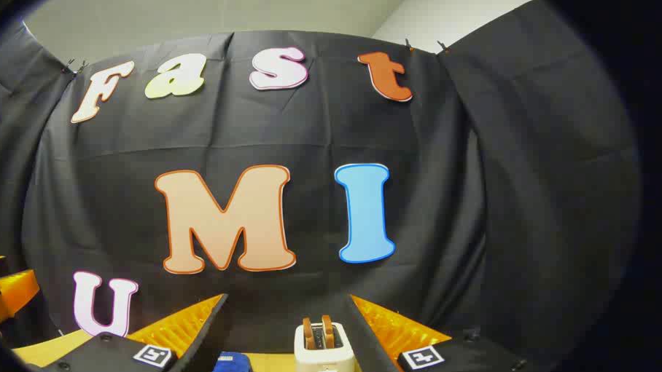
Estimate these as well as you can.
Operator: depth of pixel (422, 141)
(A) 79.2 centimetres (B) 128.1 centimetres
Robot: (A) 79.2 centimetres
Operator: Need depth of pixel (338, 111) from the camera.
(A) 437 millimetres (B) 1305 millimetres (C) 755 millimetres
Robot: (C) 755 millimetres
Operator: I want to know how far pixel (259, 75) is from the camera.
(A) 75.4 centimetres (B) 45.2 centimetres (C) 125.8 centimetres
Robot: (A) 75.4 centimetres
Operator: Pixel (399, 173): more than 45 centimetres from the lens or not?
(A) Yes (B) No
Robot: (A) Yes
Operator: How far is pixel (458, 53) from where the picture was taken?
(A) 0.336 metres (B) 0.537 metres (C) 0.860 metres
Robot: (C) 0.860 metres
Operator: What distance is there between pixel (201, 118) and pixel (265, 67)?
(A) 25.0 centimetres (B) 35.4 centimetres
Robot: (B) 35.4 centimetres
